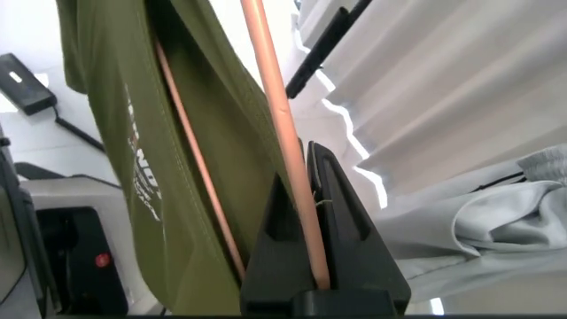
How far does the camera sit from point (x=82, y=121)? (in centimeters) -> Roughly 98.9 centimeters.
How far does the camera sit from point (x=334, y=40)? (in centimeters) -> Roughly 66.0 centimeters.
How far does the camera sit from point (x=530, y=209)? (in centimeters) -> Roughly 34.8 centimeters.
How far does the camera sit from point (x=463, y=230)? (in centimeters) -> Roughly 37.7 centimeters.
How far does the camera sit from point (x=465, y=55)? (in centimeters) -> Roughly 102.4 centimeters.
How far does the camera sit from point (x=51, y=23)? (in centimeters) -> Roughly 108.4 centimeters.
